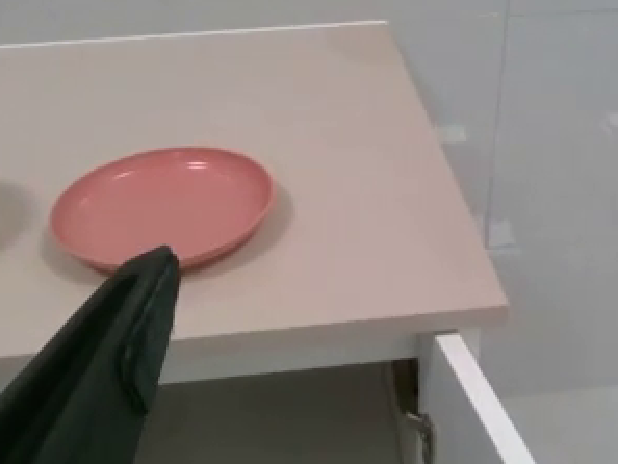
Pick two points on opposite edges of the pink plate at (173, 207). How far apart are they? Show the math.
Physical span ≈ 16.8 cm
Endpoints: (52, 211), (271, 205)
Apparent span = √((271 − 52)² + (211 − 205)²) = 219 px
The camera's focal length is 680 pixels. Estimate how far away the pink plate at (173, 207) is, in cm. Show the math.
Depth = focal length × physical span / apparent span = 680 × 16.8 / 219 = 52.2 cm
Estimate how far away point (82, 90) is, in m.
0.740
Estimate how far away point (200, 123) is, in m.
0.669
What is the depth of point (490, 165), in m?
1.103
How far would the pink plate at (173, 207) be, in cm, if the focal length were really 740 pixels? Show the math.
Depth = focal length × physical span / apparent span = 740 × 16.8 / 219 = 56.8 cm
